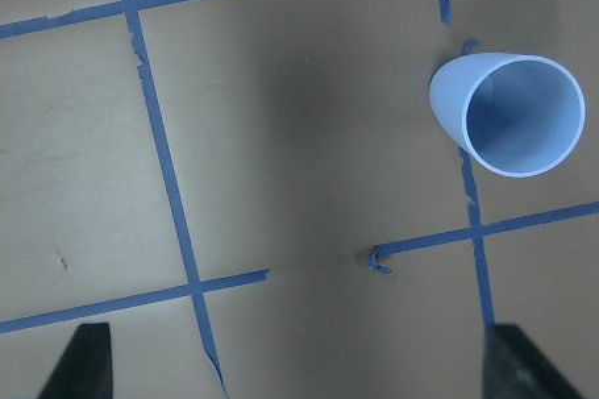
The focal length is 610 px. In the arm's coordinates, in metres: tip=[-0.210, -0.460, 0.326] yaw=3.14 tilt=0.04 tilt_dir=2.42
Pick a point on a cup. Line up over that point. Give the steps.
Cup: at (510, 107)
Spot straight below the gripper: (251, 133)
Error right in the picture ≈ 0.198 m
Error up in the picture ≈ 0.018 m
Picture right, in the arm's axes = (cos(yaw), sin(yaw)) = (cos(3.14), sin(3.14)) = (-1.000, 0.002)
Picture up, in the arm's axes = (-sin(yaw), cos(yaw)) = (-0.002, -1.000)
Move = error right · picture right + error up · picture up = 0.198 · (-1.000, 0.002) + 0.018 · (-0.002, -1.000) = (-0.198, -0.018) m
Target = tip + move = (-0.210, -0.460) + (-0.198, -0.018) = (-0.408, -0.478) m
Length of the move = √((-0.198)² + (-0.018)²) = 0.199 m
Lined up before the move (within 0.02 m)? 0.199 ≥ 0.02, so no
